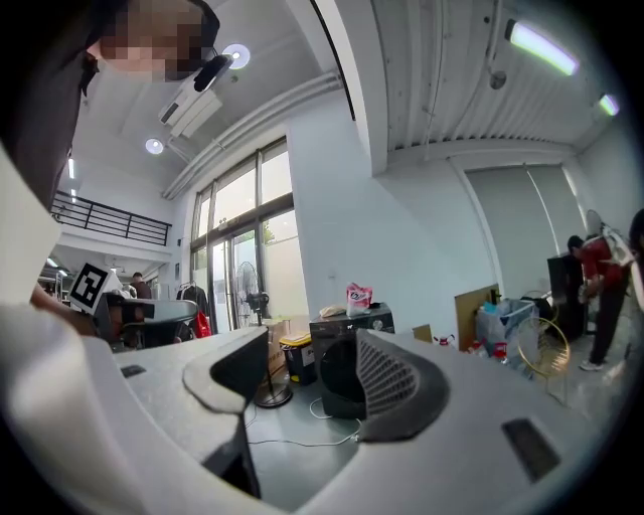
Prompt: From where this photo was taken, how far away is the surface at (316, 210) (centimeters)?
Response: It's roughly 203.1 cm from the lens.

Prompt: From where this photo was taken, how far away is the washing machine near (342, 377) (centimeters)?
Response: It's roughly 92.0 cm from the lens.

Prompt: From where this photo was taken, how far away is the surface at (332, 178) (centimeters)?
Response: It's roughly 202.2 cm from the lens.

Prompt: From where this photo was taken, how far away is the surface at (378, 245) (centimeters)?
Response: It's roughly 169.5 cm from the lens.

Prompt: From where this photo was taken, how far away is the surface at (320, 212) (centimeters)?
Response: It's roughly 200.8 cm from the lens.

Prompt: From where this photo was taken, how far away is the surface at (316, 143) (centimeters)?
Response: It's roughly 222.2 cm from the lens.

